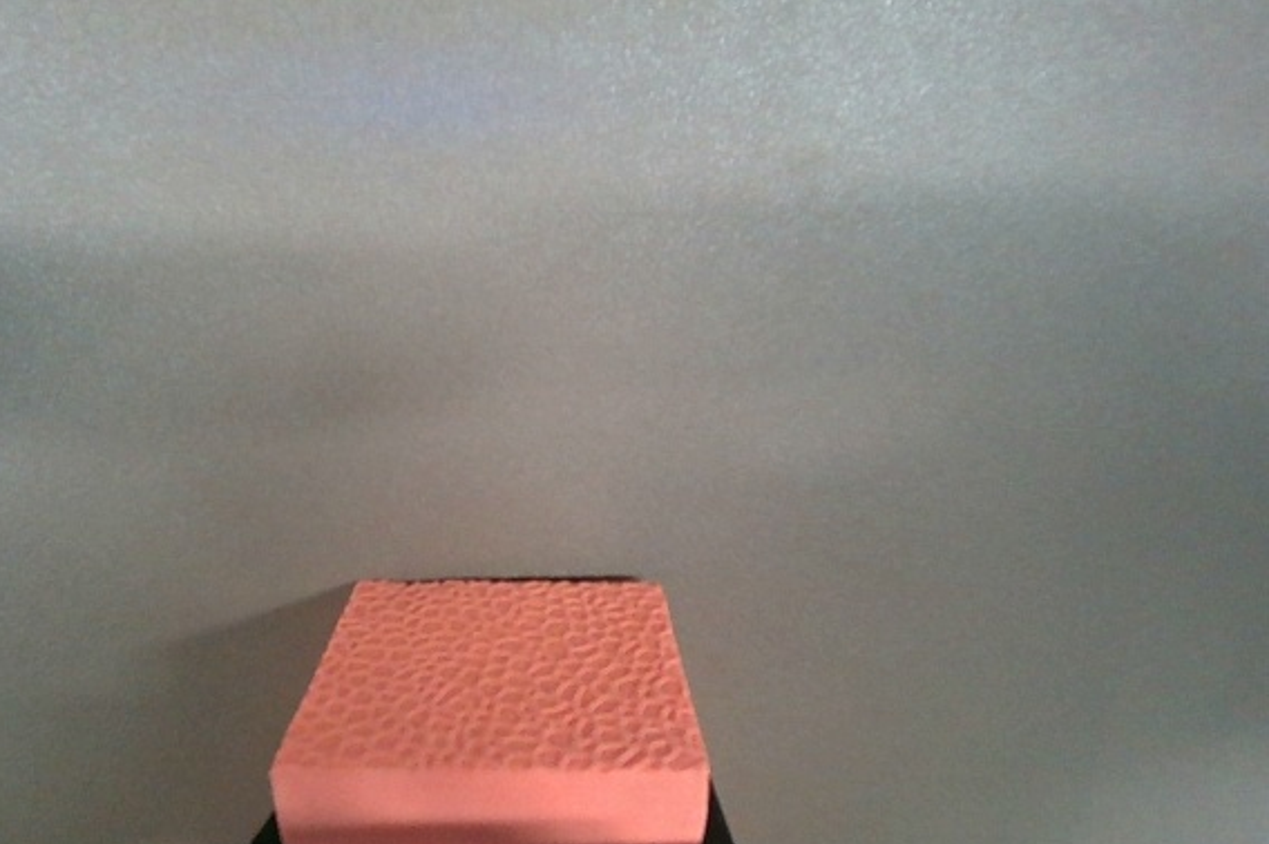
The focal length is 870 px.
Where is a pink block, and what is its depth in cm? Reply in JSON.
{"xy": [492, 766], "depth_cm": 11.6}
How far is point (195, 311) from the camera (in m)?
0.145
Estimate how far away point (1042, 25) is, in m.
0.145
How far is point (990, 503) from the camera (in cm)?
17.5
